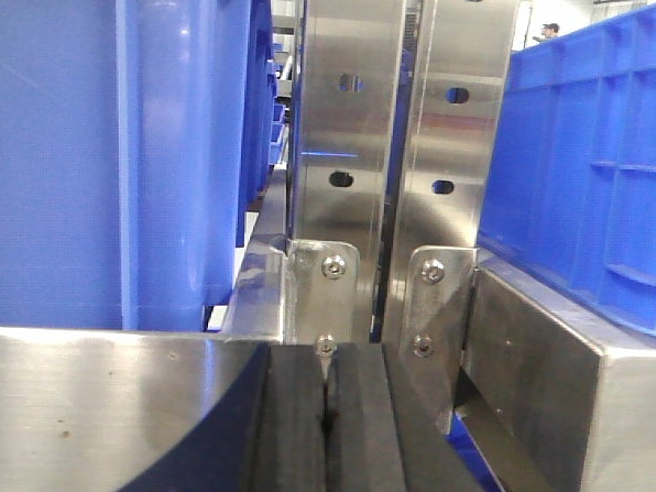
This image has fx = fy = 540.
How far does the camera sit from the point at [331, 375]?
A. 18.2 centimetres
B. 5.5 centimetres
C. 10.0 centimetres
C.
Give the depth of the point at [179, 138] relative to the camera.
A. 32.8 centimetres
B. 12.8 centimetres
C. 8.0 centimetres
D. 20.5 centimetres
D.
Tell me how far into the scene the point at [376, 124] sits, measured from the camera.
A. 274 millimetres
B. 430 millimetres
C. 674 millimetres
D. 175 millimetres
A.
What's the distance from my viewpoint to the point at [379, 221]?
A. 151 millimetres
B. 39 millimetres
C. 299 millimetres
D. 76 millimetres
C.
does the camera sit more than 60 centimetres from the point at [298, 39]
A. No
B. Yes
A.
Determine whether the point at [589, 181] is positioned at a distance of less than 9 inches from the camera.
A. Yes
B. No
B.
